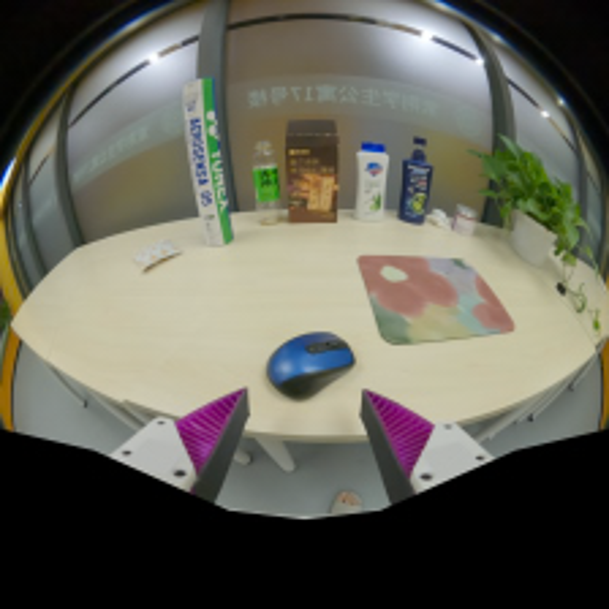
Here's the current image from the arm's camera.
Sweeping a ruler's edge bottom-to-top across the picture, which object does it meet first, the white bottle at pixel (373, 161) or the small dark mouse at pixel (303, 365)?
the small dark mouse
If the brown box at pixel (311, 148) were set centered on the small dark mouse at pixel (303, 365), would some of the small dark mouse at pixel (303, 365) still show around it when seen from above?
no
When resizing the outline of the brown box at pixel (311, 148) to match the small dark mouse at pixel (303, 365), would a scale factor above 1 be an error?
yes
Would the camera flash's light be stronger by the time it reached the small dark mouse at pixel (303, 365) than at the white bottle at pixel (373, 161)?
yes
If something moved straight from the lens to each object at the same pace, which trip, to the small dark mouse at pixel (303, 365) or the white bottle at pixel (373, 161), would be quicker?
the small dark mouse
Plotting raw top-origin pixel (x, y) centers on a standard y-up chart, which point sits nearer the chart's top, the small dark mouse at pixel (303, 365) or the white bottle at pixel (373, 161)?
the small dark mouse
